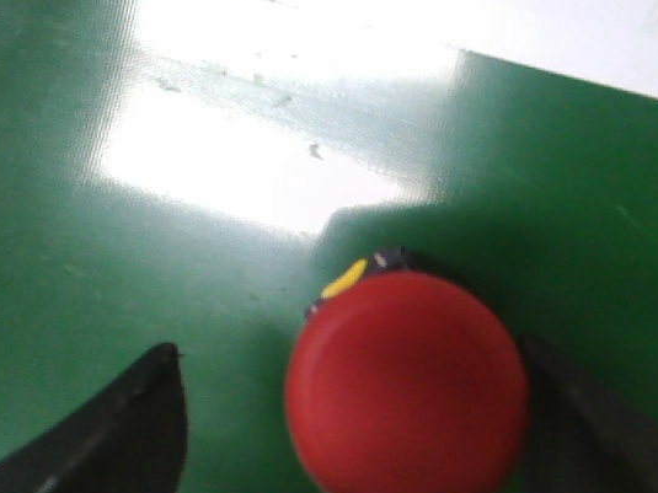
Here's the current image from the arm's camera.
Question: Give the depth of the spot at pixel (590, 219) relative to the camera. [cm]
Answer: 16.2

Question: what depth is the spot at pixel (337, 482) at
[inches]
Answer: 3.7

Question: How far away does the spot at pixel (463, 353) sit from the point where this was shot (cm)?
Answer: 9.6

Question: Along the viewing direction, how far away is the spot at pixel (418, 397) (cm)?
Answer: 9.4

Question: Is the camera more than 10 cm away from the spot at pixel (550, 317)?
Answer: Yes.

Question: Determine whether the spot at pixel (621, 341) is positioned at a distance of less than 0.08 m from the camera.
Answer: No.

